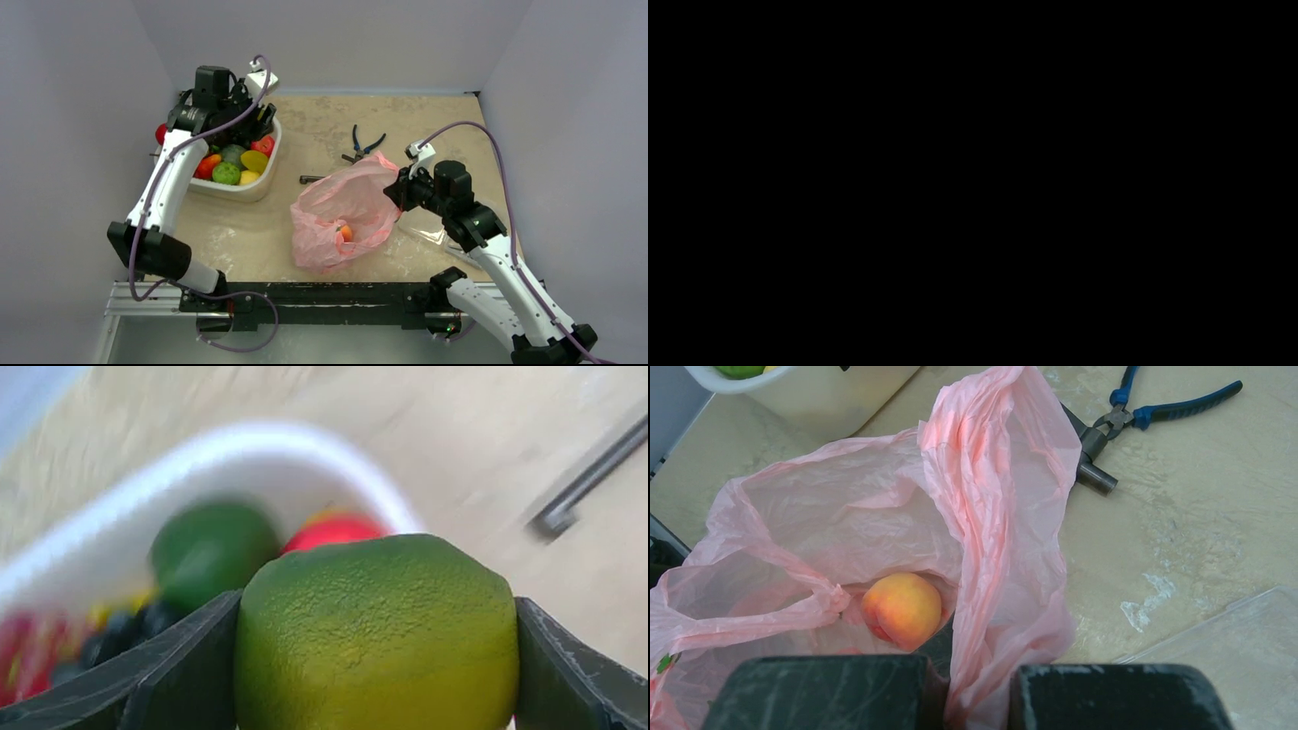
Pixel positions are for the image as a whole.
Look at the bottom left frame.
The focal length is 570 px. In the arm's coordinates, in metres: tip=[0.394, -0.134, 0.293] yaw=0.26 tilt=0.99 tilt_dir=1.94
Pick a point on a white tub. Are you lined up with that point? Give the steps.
White tub: at (279, 449)
Where the gripper would land if lowered straight down: (379, 608)
Offset right in the picture ≈ -0.083 m
Offset up in the picture ≈ 0.079 m
Picture right, in the arm's axes = (cos(yaw), sin(yaw)) = (cos(0.26), sin(0.26)) = (0.966, 0.257)
Picture up, in the arm's axes = (-sin(yaw), cos(yaw)) = (-0.257, 0.966)
Move = offset right × picture right + offset up × picture up = -0.083 × (0.966, 0.257) + 0.079 × (-0.257, 0.966) = (-0.100, 0.055) m
New position = tip + move = (0.394, -0.134) + (-0.100, 0.055) = (0.294, -0.079) m
Distance to move = √((-0.100)² + 0.055²) = 0.114 m
Lined up (within 0.02 m)? 0.114 ≥ 0.02, so no
